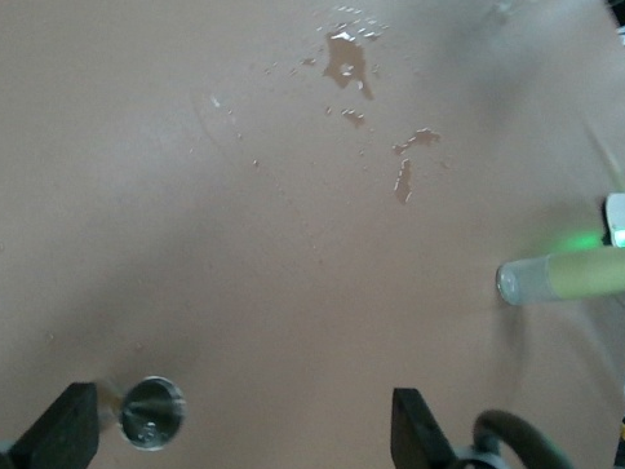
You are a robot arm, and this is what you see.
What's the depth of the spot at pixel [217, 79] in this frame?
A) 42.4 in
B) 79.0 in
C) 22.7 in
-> C
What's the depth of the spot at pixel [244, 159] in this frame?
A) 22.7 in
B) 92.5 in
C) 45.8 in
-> A
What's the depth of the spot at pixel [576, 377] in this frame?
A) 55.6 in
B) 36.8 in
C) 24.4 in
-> B
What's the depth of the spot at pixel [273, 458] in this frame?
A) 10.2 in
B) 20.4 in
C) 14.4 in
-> B
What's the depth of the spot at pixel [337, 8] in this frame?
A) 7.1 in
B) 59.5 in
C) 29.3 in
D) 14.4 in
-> C
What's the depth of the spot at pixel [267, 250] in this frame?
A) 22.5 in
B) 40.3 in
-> A
